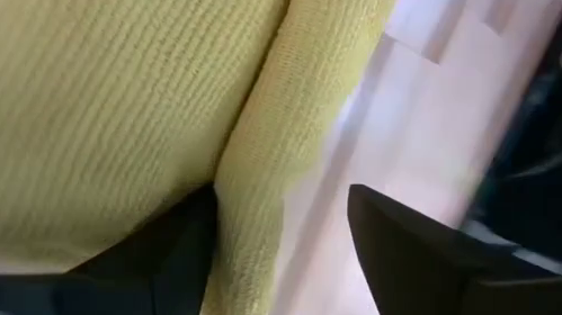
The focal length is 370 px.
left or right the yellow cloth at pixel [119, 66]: left
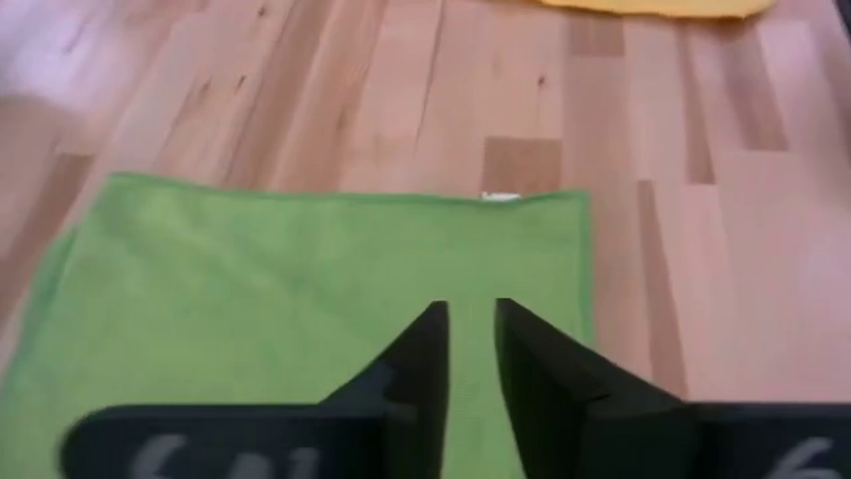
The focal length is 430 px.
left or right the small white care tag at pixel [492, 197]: right
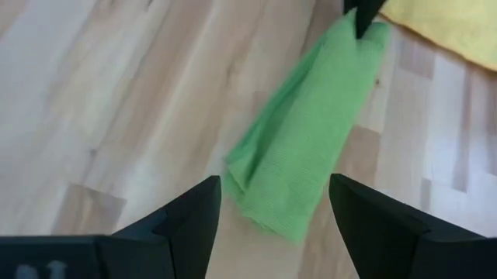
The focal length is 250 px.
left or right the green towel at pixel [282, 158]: right
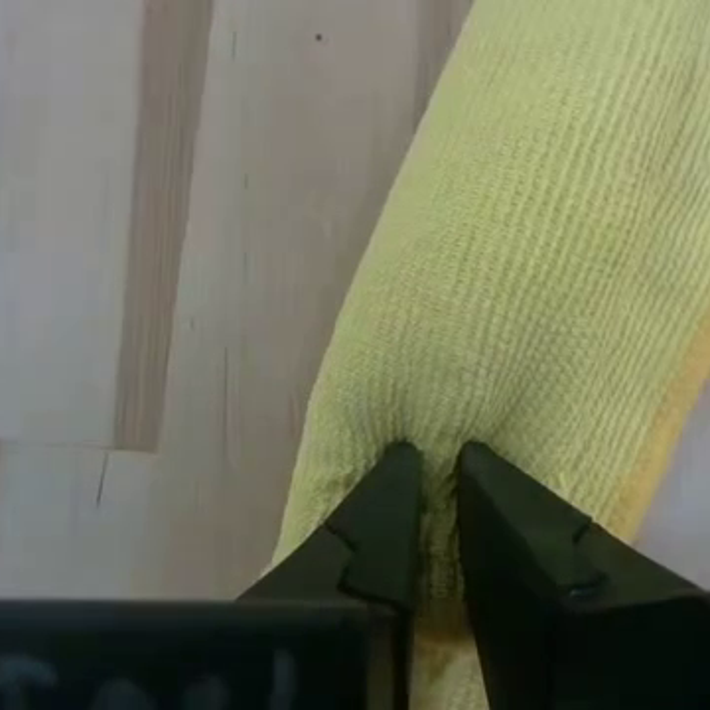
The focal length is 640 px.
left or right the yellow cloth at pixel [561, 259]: right
